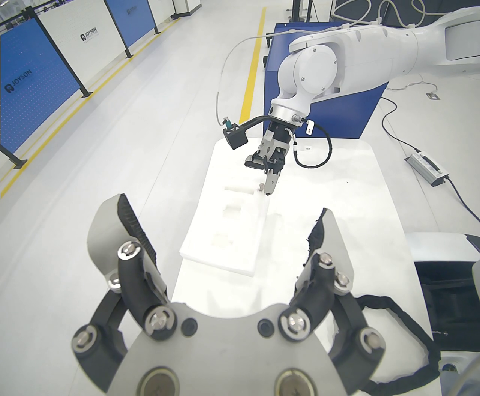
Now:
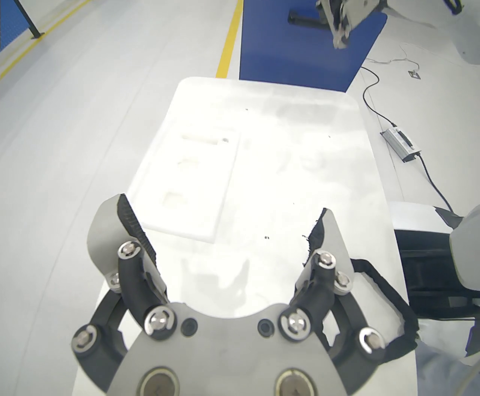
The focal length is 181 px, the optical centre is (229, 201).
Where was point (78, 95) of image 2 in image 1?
[124, 145]
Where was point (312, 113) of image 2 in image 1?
[330, 161]
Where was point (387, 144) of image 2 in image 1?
[413, 170]
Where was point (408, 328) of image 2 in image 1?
[432, 358]
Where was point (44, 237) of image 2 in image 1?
[95, 270]
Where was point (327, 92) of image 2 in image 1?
[343, 140]
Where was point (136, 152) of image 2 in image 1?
[174, 192]
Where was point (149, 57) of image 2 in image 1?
[182, 109]
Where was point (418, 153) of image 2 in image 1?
[447, 176]
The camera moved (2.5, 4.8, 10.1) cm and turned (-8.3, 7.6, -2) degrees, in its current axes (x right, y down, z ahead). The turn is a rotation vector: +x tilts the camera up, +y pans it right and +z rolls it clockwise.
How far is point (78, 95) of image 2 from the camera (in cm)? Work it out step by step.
Match in image 1: (124, 145)
Lens distortion: too large to triangulate
Depth ≈ 145.0 cm
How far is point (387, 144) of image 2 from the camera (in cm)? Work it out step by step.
Match in image 1: (413, 170)
Lens distortion: too large to triangulate
Depth ≈ 130.0 cm
